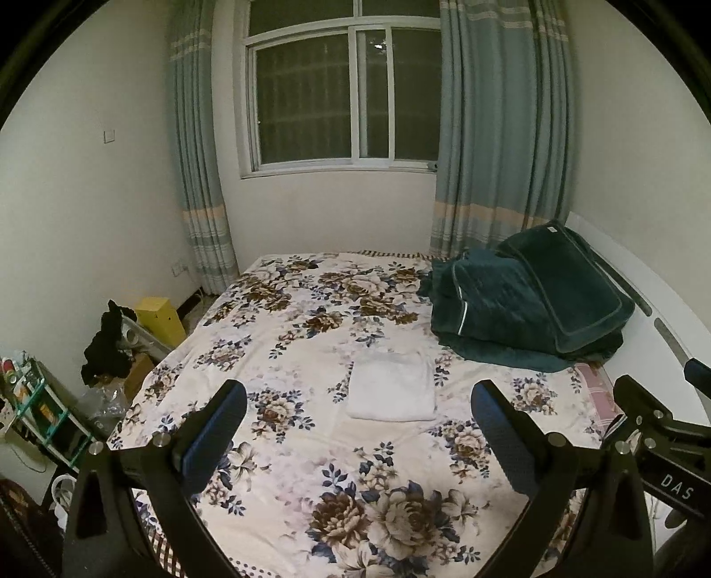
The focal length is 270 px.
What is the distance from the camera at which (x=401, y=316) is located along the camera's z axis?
1.044m

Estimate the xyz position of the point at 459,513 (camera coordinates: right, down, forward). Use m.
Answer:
(0.233, 0.477, 0.453)

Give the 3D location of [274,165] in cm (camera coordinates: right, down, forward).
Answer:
(-56.6, -94.7, 164.5)

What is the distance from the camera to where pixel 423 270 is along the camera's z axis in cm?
130.6

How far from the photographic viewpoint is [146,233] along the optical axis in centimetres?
139.2

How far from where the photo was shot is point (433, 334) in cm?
95.6

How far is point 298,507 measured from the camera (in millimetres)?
475

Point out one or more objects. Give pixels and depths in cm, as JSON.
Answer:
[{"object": "flower-printed bedspread", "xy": [311, 445], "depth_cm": 62.4}, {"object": "folded white cloth rectangle", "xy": [392, 386], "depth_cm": 78.2}, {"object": "dark green blanket", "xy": [525, 307], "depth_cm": 81.6}]

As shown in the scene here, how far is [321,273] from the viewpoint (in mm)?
1345

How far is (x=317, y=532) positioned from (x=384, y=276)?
3.551 feet

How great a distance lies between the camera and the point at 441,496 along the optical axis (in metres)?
0.498

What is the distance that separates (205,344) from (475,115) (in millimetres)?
1682

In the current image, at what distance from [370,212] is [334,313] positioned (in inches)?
31.51

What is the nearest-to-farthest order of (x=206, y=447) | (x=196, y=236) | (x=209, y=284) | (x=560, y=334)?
1. (x=206, y=447)
2. (x=560, y=334)
3. (x=196, y=236)
4. (x=209, y=284)

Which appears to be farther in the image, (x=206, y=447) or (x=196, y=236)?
(x=196, y=236)

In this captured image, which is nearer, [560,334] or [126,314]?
[560,334]

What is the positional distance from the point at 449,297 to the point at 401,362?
301 mm

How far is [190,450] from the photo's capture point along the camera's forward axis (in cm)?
7.1
